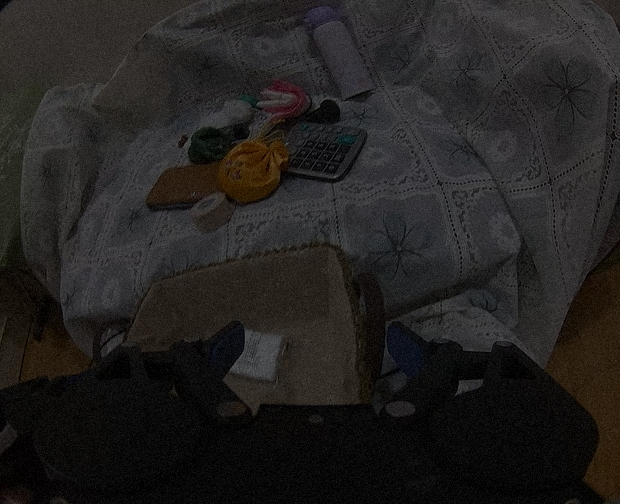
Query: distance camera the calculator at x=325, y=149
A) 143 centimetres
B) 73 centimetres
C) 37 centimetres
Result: C
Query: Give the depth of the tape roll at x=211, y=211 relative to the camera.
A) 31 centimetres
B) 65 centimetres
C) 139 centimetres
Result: A
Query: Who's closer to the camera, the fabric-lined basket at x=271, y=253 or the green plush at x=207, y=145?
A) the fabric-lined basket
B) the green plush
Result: A
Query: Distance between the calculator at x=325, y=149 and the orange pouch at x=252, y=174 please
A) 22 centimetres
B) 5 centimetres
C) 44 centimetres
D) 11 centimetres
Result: D
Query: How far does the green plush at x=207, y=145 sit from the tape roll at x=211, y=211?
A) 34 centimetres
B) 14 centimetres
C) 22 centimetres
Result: B
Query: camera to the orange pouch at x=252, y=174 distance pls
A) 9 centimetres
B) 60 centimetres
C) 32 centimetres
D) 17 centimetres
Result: C
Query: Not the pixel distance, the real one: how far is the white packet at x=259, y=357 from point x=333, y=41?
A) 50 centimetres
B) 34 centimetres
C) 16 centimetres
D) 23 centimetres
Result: A
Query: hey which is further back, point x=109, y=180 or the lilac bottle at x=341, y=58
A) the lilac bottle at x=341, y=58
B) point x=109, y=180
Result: B
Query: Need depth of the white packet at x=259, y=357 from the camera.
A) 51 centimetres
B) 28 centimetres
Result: B
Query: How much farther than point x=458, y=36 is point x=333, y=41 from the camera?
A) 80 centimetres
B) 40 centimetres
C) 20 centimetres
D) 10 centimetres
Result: D
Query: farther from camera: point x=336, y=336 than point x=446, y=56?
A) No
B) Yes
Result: A
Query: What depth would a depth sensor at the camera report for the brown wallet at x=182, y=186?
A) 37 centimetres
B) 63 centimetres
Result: A
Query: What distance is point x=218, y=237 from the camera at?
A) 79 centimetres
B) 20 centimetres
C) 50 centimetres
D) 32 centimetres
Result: D
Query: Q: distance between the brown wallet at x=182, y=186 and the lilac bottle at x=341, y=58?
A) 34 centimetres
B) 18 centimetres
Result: A
